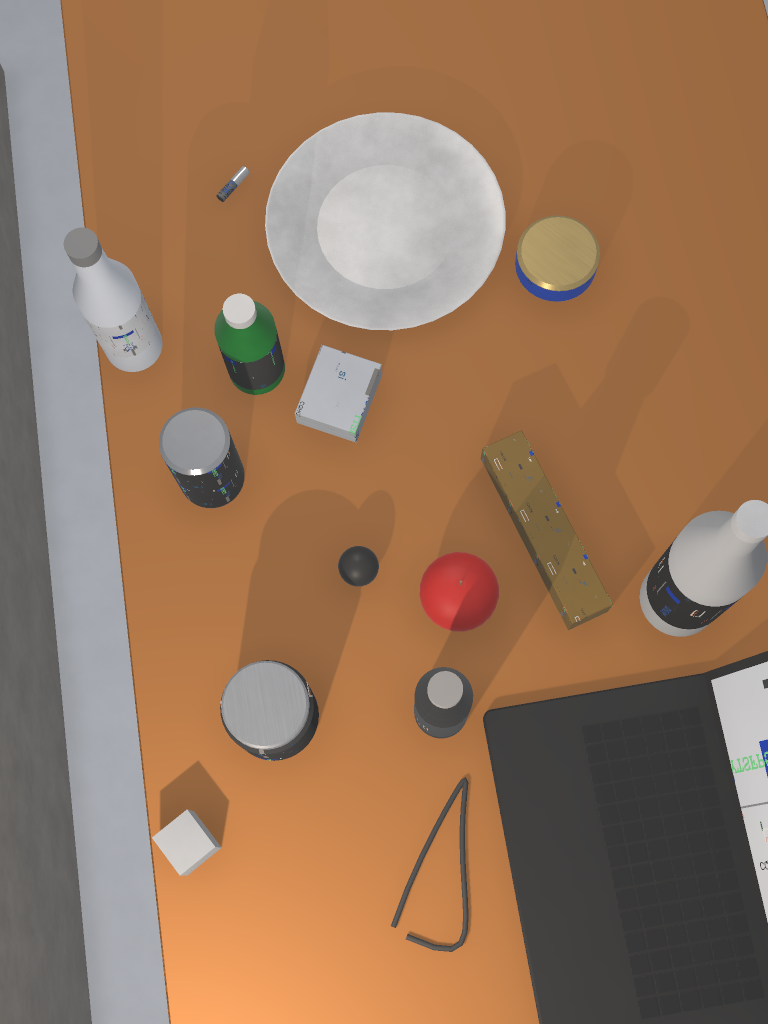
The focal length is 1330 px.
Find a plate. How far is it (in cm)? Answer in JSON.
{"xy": [385, 221], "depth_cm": 140.6}
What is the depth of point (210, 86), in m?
1.46
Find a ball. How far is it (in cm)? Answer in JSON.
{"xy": [358, 566], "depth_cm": 127.1}
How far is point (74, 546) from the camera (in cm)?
221.4
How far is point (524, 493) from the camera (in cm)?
129.1
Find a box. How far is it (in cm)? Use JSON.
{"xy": [338, 393], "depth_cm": 132.7}
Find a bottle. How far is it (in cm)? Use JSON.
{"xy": [112, 304], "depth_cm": 122.6}
